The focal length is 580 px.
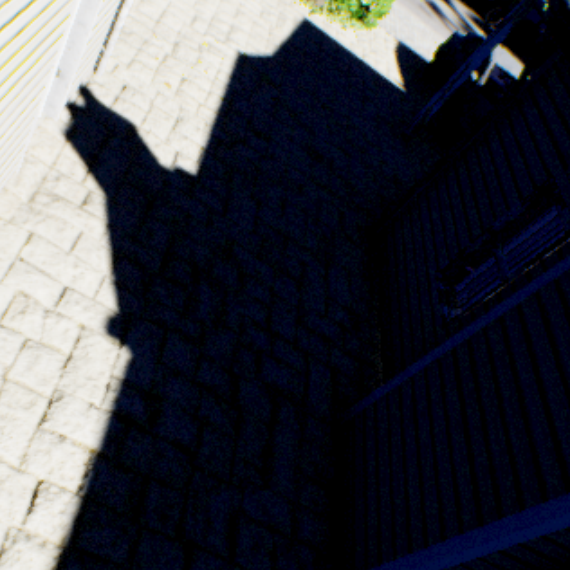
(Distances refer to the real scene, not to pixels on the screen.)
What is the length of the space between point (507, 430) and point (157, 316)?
323 cm

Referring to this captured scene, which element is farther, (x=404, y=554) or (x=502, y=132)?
(x=502, y=132)

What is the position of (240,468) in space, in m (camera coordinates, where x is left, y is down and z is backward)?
(0.41, 1.68, -5.08)

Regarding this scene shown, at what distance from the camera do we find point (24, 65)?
13.5 ft

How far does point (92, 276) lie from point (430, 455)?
3.47m

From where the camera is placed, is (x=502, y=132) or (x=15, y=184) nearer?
(x=15, y=184)

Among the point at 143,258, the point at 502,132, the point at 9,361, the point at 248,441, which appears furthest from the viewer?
the point at 502,132

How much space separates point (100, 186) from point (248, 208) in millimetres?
2169

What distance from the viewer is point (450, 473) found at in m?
4.65

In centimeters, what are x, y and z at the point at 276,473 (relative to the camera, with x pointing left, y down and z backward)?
(9, 180, -530)

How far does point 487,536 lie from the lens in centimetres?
401

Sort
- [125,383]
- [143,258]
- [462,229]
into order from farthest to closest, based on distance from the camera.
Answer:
1. [462,229]
2. [143,258]
3. [125,383]

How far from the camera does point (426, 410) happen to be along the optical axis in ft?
17.4

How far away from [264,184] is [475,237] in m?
2.91

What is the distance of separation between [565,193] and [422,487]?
341 centimetres

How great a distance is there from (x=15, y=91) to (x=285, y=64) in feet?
27.5

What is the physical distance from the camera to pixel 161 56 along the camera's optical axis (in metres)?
9.13

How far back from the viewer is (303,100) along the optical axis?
11336 mm

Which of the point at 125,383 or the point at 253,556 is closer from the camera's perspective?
the point at 253,556

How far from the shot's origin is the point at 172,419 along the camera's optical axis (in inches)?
195

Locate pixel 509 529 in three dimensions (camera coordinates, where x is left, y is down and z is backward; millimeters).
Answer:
(-1463, 1645, -3916)

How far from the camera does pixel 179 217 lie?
22.6 ft

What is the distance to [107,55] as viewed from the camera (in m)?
7.60
